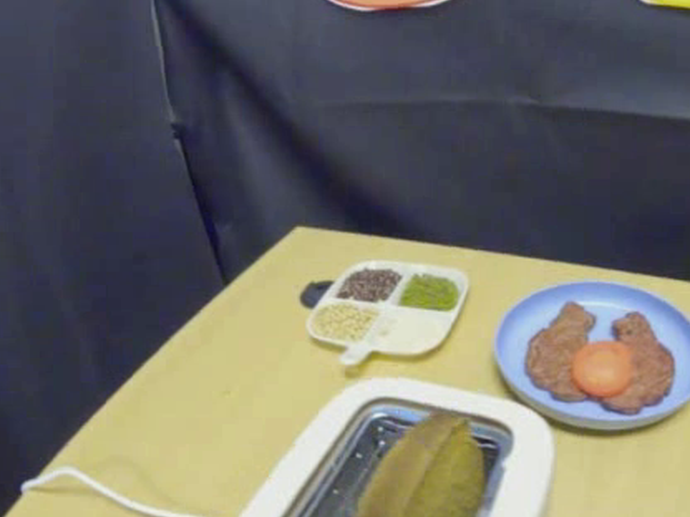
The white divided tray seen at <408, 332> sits 20.3in from the camera.
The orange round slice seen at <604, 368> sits 16.0in from the camera.
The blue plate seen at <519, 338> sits 19.0in from the camera.
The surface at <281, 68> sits 29.4in from the camera.
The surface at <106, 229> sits 30.5in from the camera.
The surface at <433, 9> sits 25.2in from the camera.
